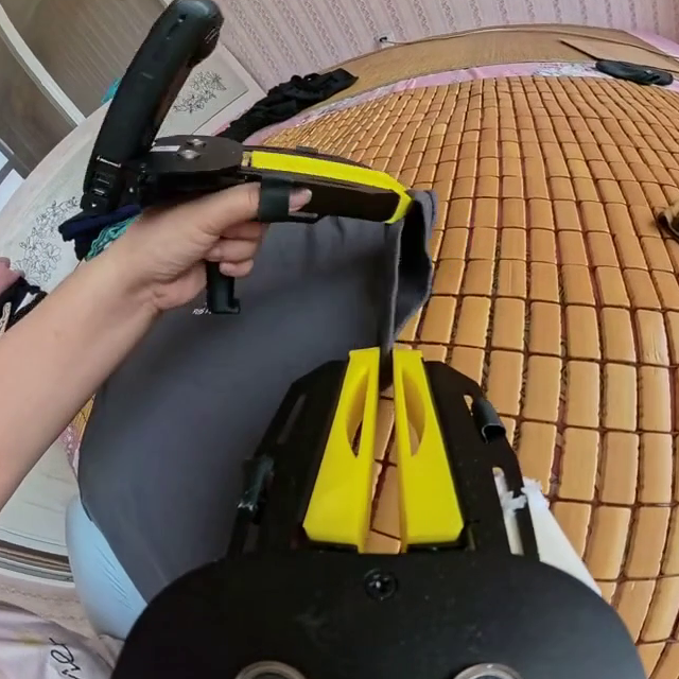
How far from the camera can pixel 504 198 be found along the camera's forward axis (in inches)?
8.59

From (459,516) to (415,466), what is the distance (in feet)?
0.06

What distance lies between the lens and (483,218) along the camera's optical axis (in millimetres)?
217

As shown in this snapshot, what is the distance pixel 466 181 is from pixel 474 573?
30.3cm

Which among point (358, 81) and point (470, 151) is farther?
point (358, 81)

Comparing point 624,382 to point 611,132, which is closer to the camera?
point 624,382

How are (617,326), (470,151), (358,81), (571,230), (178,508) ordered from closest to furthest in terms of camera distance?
(617,326), (571,230), (178,508), (470,151), (358,81)

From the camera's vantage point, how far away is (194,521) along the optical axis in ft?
0.66

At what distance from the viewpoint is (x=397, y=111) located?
0.42 metres

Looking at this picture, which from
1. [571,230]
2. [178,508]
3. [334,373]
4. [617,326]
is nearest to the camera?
[334,373]

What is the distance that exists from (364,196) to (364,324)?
0.09m

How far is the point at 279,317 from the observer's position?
0.27m

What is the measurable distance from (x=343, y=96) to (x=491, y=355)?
2.801ft

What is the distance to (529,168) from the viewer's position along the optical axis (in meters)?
0.22

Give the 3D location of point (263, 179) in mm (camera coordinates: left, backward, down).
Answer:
(40, -137, -80)

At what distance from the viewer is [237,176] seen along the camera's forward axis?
0.448 feet

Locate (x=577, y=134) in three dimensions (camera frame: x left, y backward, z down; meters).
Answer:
(-0.260, -0.219, -0.242)

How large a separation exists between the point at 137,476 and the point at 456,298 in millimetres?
350

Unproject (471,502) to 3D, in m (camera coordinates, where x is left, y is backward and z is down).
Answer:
(-0.029, -0.057, 0.037)

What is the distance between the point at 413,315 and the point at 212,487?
0.656 feet

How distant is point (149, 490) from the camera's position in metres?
0.24

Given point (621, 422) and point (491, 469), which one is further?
point (621, 422)

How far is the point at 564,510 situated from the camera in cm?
10.1
